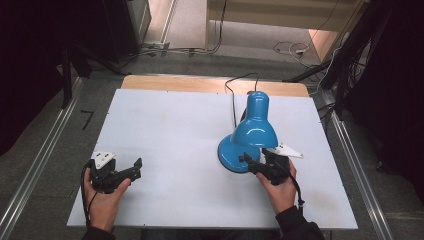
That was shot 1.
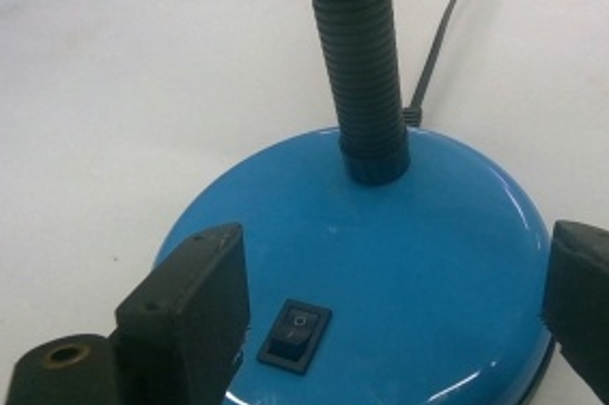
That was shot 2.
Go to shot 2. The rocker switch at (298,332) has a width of 14mm.
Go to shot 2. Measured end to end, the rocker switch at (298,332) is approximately 21mm.
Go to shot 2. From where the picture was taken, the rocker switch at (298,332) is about 133mm away.
